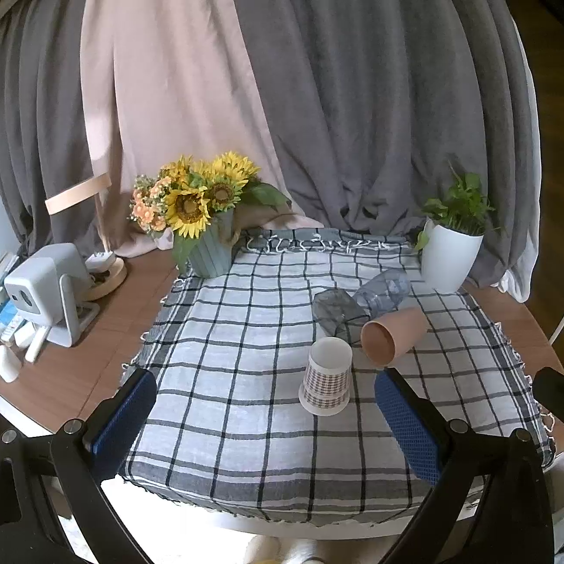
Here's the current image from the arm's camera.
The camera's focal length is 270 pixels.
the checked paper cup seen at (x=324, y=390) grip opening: 0.056 meters.
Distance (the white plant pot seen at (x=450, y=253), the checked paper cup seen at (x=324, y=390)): 0.390 meters.
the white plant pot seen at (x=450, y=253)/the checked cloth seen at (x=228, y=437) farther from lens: The white plant pot.
